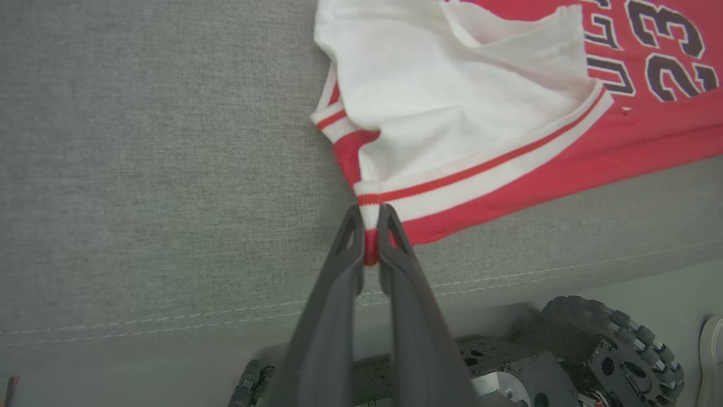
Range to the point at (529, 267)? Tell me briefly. I'd say 153 millimetres.
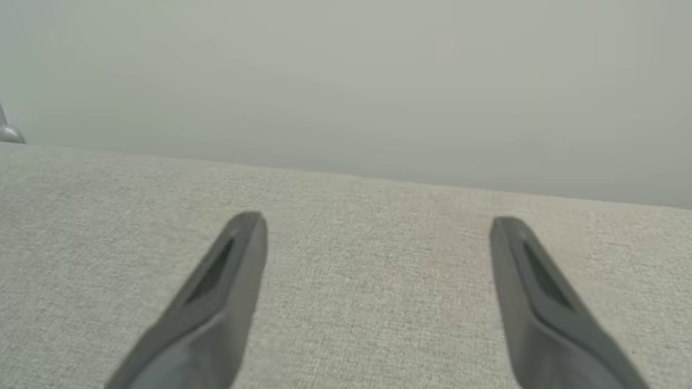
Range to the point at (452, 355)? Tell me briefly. I'd say 272 millimetres.
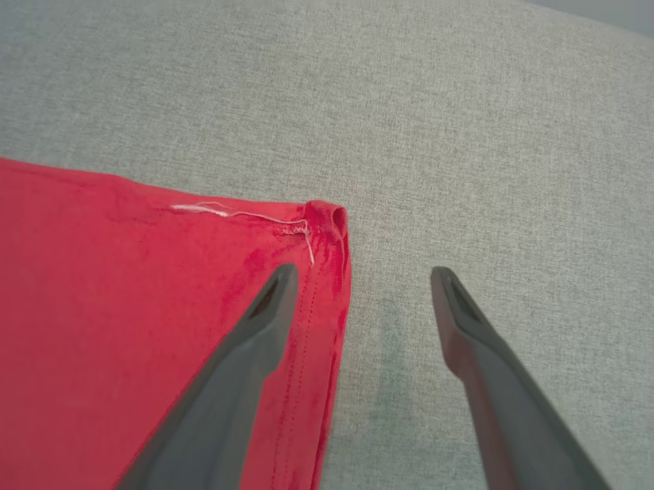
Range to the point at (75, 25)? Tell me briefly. I'd say 183 millimetres.
